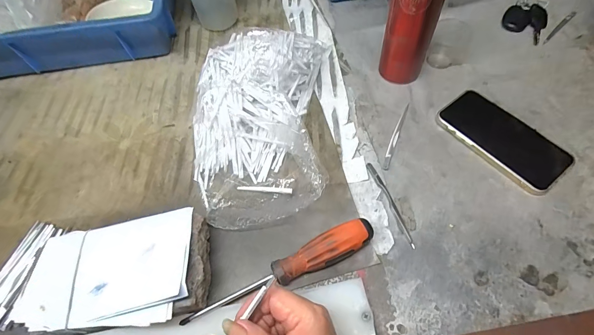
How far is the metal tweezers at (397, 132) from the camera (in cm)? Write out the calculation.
Edge pixels: (407, 103), (384, 169)
Physical size across the view ≈ 9.1 cm
Apparent size = √((407 - 384)² + (169 - 103)²) = 70 px
Focal length ≈ 310 px
Distance from the camera = focal length × physical size / apparent size = 310 × 9.1 / 70 = 40.3 cm
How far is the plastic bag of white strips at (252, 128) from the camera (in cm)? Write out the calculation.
Edge pixels: (258, 28), (258, 227)
Physical size across the view ≈ 25.4 cm
Apparent size = 227 - 28 = 199 px
Distance from the camera = focal length × physical size / apparent size = 310 × 25.4 / 199 = 39.6 cm
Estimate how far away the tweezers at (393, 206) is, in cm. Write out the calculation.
Edge pixels: (367, 163), (415, 247)
Physical size across the view ≈ 11.1 cm
Apparent size = √((415 - 367)² + (247 - 163)²) = 97 px
Distance from the camera = focal length × physical size / apparent size = 310 × 11.1 / 97 = 35.5 cm
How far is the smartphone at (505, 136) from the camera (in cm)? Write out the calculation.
Edge pixels: (452, 101), (557, 179)
Physical size across the view ≈ 16.3 cm
Apparent size = √((557 - 452)² + (179 - 101)²) = 131 px
Distance from the camera = focal length × physical size / apparent size = 310 × 16.3 / 131 = 38.6 cm
